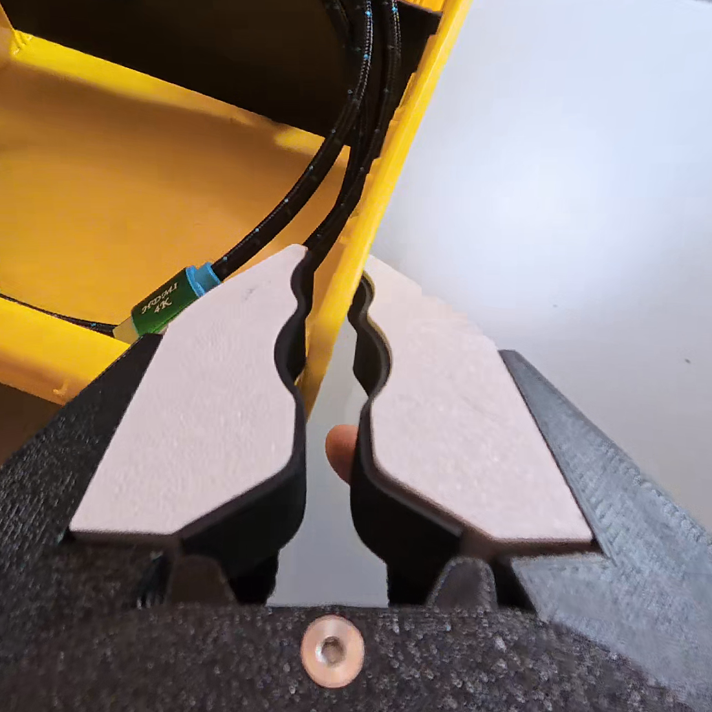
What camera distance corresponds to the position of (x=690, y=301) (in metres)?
0.250

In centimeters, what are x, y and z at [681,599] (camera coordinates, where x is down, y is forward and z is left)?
(2.6, 6.4, -3.6)

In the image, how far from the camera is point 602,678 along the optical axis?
0.177ft

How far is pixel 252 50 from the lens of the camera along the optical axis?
0.651 ft

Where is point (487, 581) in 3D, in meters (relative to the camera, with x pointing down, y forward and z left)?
(0.024, 0.063, -0.015)

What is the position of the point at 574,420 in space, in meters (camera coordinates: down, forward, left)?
(0.009, 0.084, -0.033)

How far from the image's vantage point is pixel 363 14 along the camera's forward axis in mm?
157

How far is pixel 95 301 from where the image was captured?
0.642ft

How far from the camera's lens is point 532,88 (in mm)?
300

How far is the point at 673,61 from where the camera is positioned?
0.326 m

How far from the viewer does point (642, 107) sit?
0.304 m

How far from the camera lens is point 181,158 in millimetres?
223
